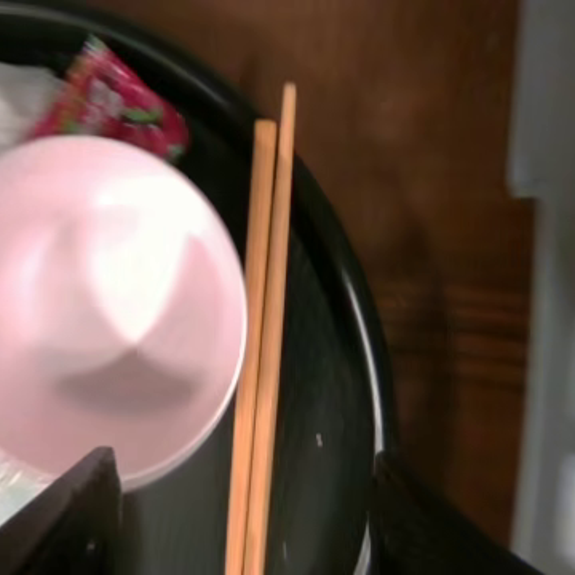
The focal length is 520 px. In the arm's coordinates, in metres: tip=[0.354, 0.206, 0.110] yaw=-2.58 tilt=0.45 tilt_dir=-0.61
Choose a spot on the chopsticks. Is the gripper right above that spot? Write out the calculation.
Chopsticks: at (264, 320)
Where the gripper would land: (289, 367)
Gap right in the image ~ -0.007 m
Gap up in the image ~ 0.021 m
Image right, in the arm's axes = (cos(yaw), sin(yaw)) = (cos(-2.58), sin(-2.58)) = (-0.846, -0.533)
Image up, in the arm's axes = (-sin(yaw), cos(yaw)) = (0.533, -0.846)
Move = gap right * image right + gap up * image up = -0.007 * (-0.846, -0.533) + 0.021 * (0.533, -0.846) = (0.017, -0.014) m
New position = tip + move = (0.354, 0.206) + (0.017, -0.014) = (0.371, 0.192) m
Distance to move = sqrt(0.017**2 + (-0.014)**2) = 0.022 m
Lined up (within 0.02 m)? 0.022 >= 0.02, so no
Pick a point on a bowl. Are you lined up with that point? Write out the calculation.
Bowl: at (88, 304)
Where the gripper would land: (289, 367)
Gap right in the image ~ -0.086 m
Gap up in the image ~ 0.025 m
Image right, in the arm's axes = (cos(yaw), sin(yaw)) = (cos(-2.58), sin(-2.58)) = (-0.846, -0.533)
Image up, in the arm's axes = (-sin(yaw), cos(yaw)) = (0.533, -0.846)
Move = gap right * image right + gap up * image up = -0.086 * (-0.846, -0.533) + 0.025 * (0.533, -0.846) = (0.086, 0.025) m
New position = tip + move = (0.354, 0.206) + (0.086, 0.025) = (0.440, 0.231) m
Distance to move = sqrt(0.086**2 + 0.025**2) = 0.090 m
Lined up (within 0.02 m)? 0.090 >= 0.02, so no
